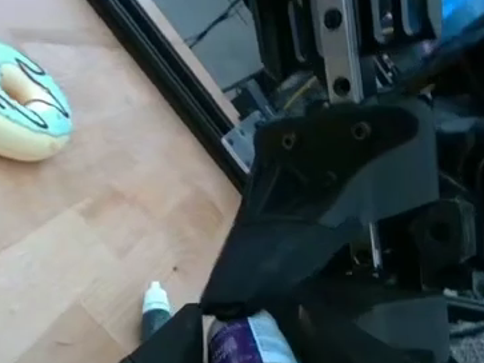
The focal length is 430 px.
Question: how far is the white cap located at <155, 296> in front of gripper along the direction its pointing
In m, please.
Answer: 0.156 meters.

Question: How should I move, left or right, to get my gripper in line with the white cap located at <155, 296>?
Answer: Left.

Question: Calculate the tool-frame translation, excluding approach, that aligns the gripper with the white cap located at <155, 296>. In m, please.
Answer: Left by 0.046 meters and down by 0.073 meters.

